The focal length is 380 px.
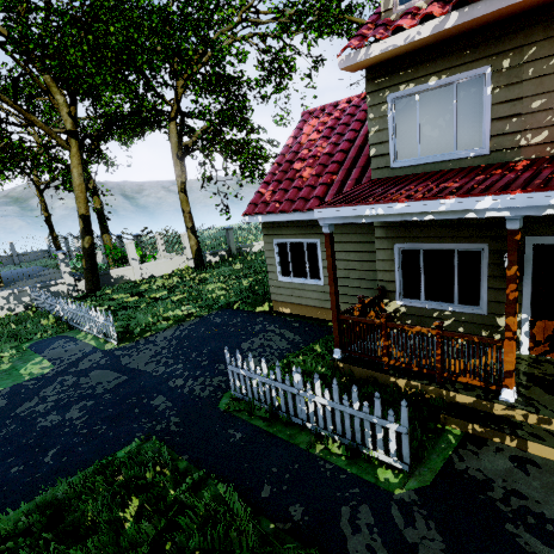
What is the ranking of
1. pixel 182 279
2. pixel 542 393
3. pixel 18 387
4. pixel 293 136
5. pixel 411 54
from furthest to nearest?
1. pixel 182 279
2. pixel 293 136
3. pixel 18 387
4. pixel 411 54
5. pixel 542 393

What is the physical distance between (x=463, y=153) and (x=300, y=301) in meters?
6.79

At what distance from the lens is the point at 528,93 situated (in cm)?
598

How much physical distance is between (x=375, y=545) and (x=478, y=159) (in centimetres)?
634

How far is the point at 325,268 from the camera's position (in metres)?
11.2

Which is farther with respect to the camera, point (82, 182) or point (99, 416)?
point (82, 182)

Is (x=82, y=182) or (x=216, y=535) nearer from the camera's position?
(x=216, y=535)

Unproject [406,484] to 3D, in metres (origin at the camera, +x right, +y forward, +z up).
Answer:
(1.72, 4.73, -2.75)

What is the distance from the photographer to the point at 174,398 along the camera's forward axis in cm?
816

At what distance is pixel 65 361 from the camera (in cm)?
1143

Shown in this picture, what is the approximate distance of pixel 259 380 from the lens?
274 inches

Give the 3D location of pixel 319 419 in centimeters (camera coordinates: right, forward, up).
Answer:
(70, 599, -232)

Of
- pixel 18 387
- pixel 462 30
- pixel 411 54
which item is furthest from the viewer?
pixel 18 387

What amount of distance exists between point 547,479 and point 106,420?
24.5 feet

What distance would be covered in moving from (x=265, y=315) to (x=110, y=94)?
42.0ft

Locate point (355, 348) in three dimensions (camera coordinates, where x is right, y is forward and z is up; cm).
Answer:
(175, 818, -158)

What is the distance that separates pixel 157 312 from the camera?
14269 millimetres

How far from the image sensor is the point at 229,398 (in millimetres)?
7786

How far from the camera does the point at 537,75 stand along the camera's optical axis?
19.2 ft

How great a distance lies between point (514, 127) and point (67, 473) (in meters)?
9.22

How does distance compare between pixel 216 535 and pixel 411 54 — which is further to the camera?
pixel 411 54

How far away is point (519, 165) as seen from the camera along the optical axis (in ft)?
19.4

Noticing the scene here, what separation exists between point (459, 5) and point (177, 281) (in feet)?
55.3
